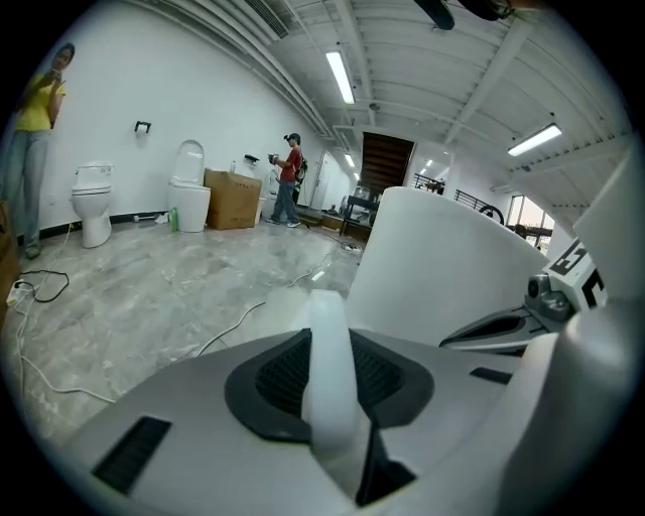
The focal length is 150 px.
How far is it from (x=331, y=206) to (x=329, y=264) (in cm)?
552.4

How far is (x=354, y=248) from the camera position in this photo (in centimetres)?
224.3

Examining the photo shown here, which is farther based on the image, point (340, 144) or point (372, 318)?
point (340, 144)

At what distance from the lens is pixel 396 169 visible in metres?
3.782

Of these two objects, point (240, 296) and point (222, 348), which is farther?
point (240, 296)

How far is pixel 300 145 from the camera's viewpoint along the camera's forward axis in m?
3.267

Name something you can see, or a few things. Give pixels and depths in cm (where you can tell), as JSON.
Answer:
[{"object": "cardboard box", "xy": [233, 199], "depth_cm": 150.0}, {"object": "smooth handle", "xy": [330, 373]}]

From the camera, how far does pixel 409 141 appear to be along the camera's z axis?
9.451 feet

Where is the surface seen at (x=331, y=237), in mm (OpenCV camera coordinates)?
(144, -353, 2748)

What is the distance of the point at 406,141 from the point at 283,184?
3199mm

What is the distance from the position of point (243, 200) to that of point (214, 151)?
1023mm

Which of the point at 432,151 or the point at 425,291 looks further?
the point at 432,151

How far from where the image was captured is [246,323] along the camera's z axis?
536 millimetres

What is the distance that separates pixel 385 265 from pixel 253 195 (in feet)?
6.360

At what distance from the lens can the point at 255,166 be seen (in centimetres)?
242.0

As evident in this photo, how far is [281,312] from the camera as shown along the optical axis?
25.78 inches

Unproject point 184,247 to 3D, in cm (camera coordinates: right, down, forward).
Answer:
(-104.7, -7.0, 91.9)

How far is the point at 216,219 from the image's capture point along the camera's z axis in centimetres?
146.4
